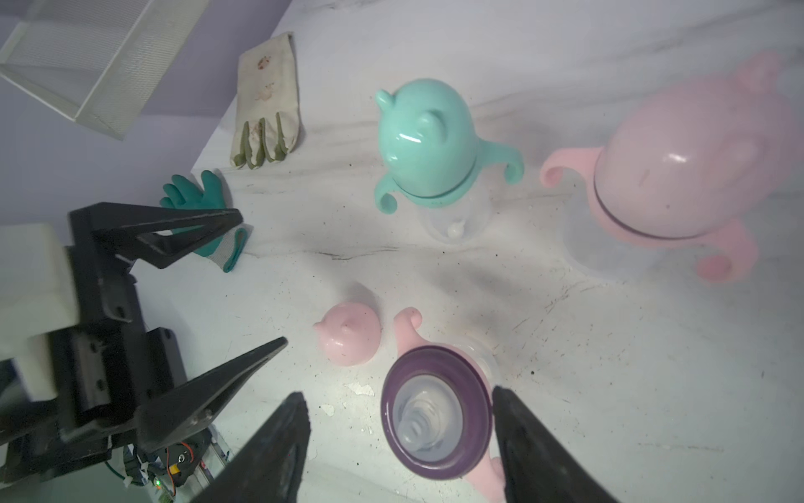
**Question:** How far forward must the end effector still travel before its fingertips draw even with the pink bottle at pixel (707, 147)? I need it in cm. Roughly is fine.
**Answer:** around 6 centimeters

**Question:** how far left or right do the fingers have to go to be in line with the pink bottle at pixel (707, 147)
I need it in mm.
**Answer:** right 125 millimeters

